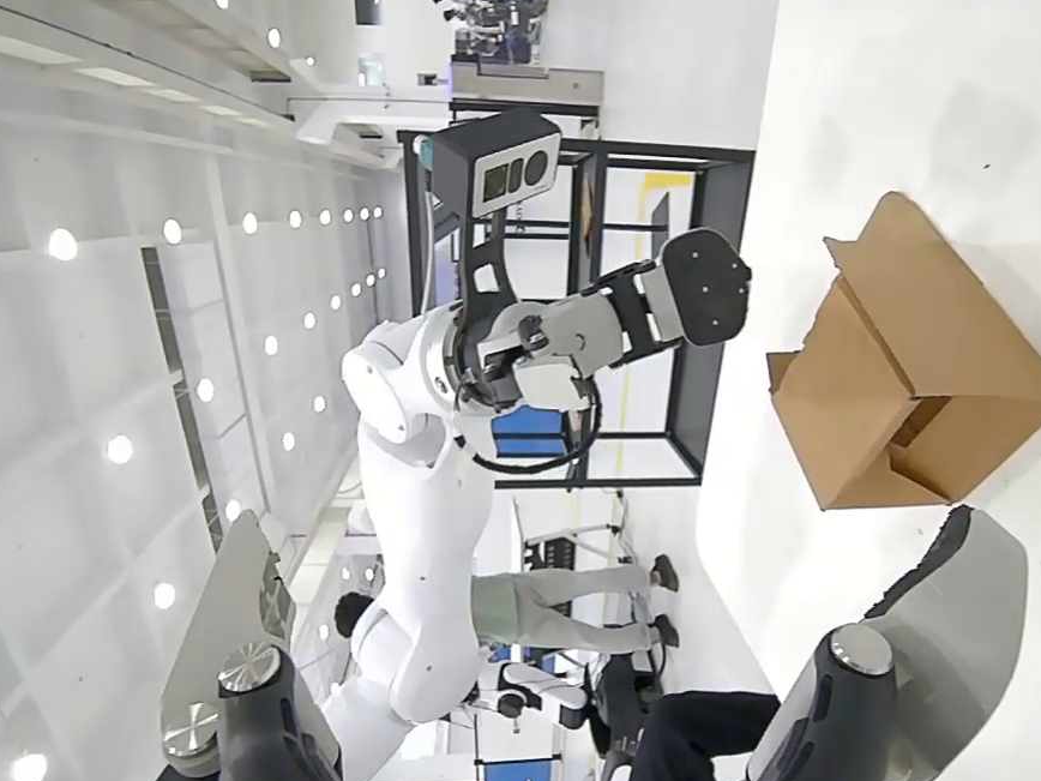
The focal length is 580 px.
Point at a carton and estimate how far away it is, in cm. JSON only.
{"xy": [916, 371], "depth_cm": 22.4}
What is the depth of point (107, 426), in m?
3.89
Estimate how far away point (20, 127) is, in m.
3.14
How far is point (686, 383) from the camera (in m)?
1.43
